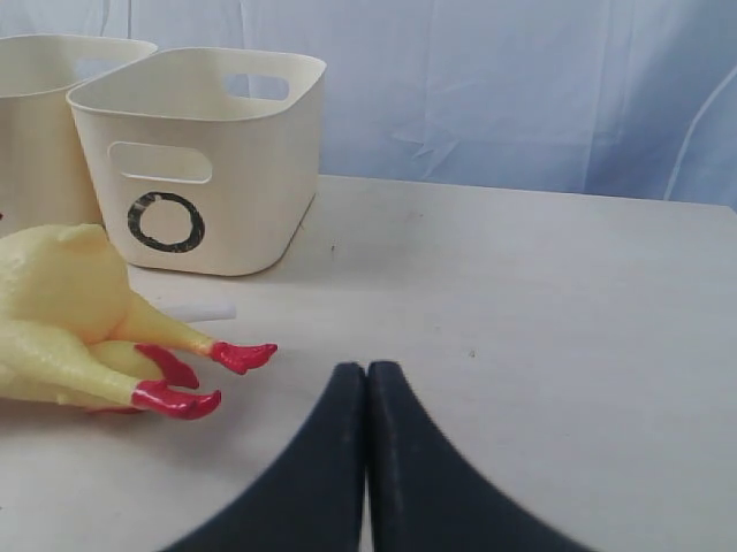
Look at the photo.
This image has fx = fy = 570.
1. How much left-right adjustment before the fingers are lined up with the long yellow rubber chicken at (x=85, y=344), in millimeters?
About 157 millimeters left.
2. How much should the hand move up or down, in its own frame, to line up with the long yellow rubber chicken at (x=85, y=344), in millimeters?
Move 90 millimeters down.
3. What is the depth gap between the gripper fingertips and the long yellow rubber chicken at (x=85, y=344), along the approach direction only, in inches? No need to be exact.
Looks like 7 inches.
